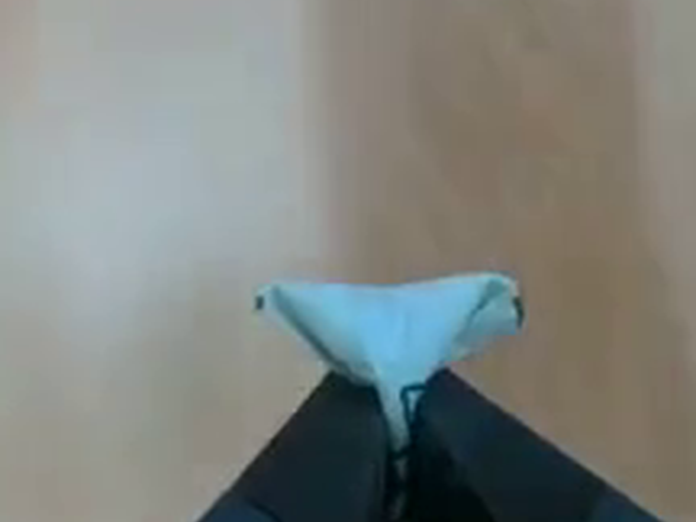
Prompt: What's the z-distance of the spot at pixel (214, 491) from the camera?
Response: about 156 millimetres

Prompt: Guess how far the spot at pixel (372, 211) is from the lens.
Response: about 152 millimetres

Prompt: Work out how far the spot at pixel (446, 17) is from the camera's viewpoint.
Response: about 149 millimetres

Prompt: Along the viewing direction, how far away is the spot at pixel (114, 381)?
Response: about 157 millimetres

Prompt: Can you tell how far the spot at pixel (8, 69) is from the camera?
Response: about 155 millimetres

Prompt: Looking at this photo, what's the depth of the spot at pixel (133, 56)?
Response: about 154 millimetres

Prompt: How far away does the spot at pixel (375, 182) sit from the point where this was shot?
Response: about 151 millimetres

